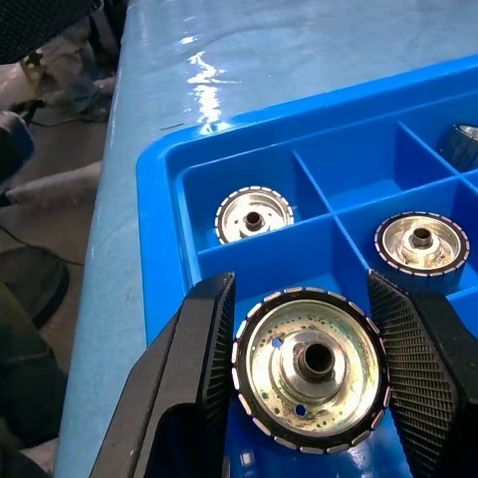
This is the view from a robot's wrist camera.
<question>Give me the width of the roller, please. (in cm) Tell me briefly.</question>
<answer>My estimate is 3.6 cm.</answer>
<question>Range to the roller? (in cm) Tell me briefly.</question>
<answer>The depth is 9.0 cm.</answer>
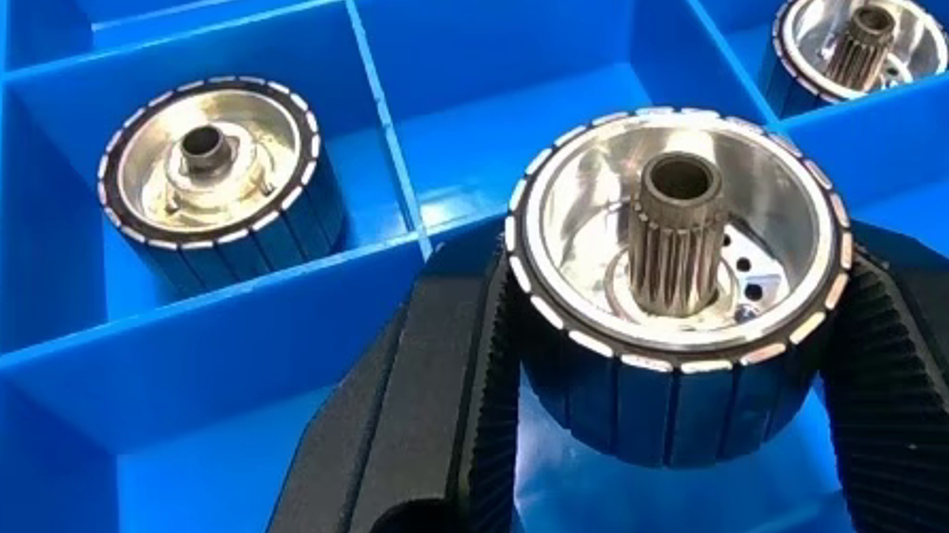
<question>Range to the roller? (in cm) Tell me briefly.</question>
<answer>The depth is 8.3 cm.</answer>
